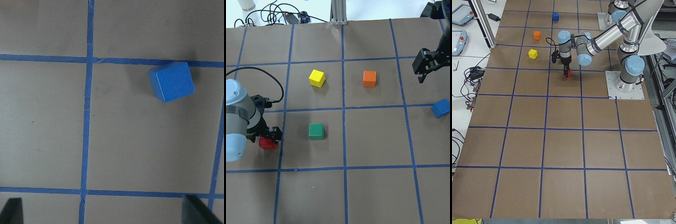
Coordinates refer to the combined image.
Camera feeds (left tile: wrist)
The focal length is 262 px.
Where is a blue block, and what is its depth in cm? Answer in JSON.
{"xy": [171, 81], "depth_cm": 39.3}
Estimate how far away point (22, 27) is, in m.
0.426
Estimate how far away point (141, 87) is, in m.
0.444
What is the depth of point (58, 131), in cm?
45.9
